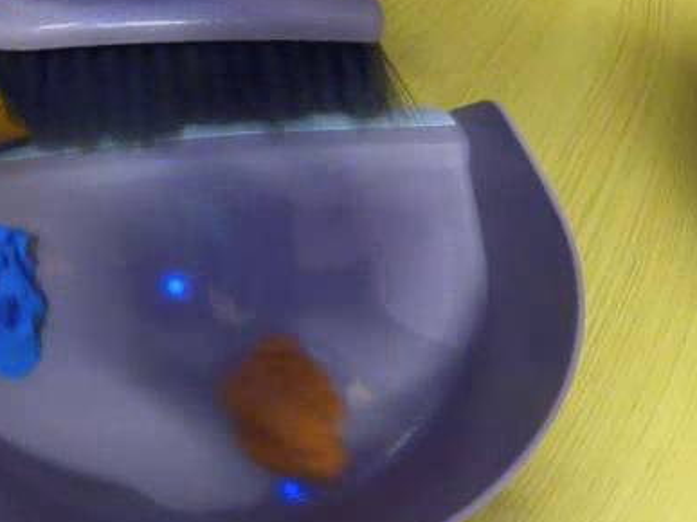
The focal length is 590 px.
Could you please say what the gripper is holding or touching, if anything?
No gripper is clearly visible.
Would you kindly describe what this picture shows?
A purple-grey dustpan and a dark-bristled brush are on a yellowish wood-grain surface, with an orange lump and a blue piece in the pan.
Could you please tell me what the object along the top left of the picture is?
It is a brush with dark bristles and a purple-grey body.
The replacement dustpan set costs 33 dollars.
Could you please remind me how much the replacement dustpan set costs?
33 dollars.
Please report the distance between the lens and pixel <492, 220>. Reply in plain English.
The estimated depth of pixel <492, 220> from the camera is 7.3 inches.
Tell me the distance between the camera and the orange scrap near <287, 405>. Reply in plain English.
The orange scrap near <287, 405> has a depth from the camera of 6.1 inches.
In terms of distance from the camera, does pixel <368, 512> exceed pixel <346, 375>? Write 1 for yes and 0 for no.
0
What is the distance between the camera and the yellow desktop near <651, 182>? Reply in plain English.
The yellow desktop near <651, 182> appears at a camera distance of 8.9 inches.
